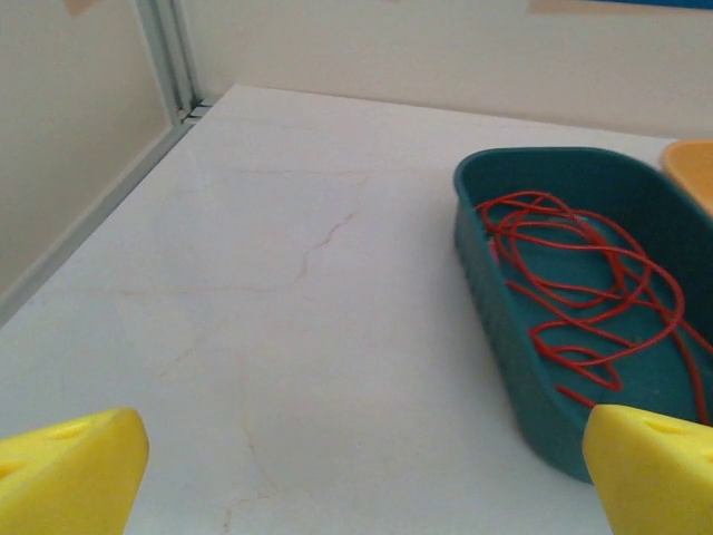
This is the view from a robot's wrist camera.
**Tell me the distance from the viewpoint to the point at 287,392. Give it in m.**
0.264 meters

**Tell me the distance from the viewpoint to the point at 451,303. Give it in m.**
0.317 meters

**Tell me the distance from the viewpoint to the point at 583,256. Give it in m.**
0.350 meters

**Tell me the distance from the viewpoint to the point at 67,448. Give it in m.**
0.073 meters

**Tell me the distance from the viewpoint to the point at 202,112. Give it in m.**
0.540 meters

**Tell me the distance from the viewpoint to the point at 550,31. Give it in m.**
0.455 meters

